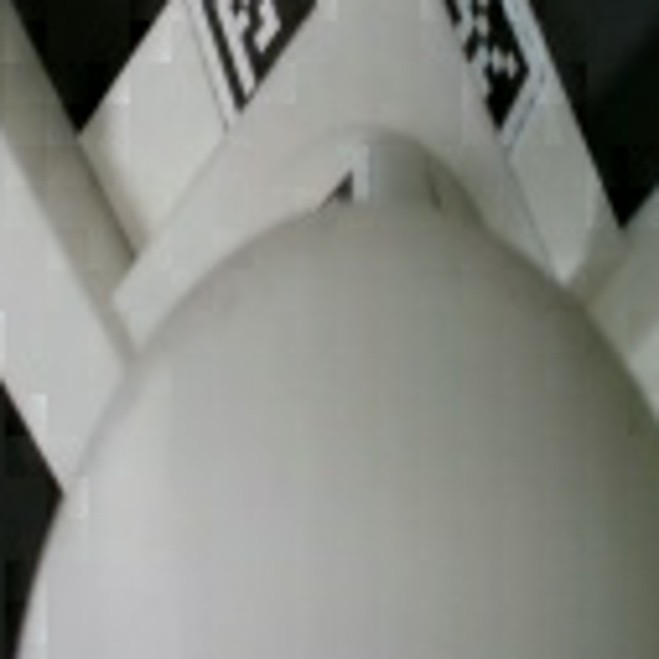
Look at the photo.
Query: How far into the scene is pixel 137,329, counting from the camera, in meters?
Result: 0.132 meters
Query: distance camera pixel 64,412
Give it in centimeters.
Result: 16.3 centimeters
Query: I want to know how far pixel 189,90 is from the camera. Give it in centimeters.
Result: 17.2 centimeters
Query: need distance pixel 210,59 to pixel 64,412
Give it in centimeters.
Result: 5.0 centimeters
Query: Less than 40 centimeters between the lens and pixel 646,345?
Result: yep
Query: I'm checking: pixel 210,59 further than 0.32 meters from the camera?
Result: nope
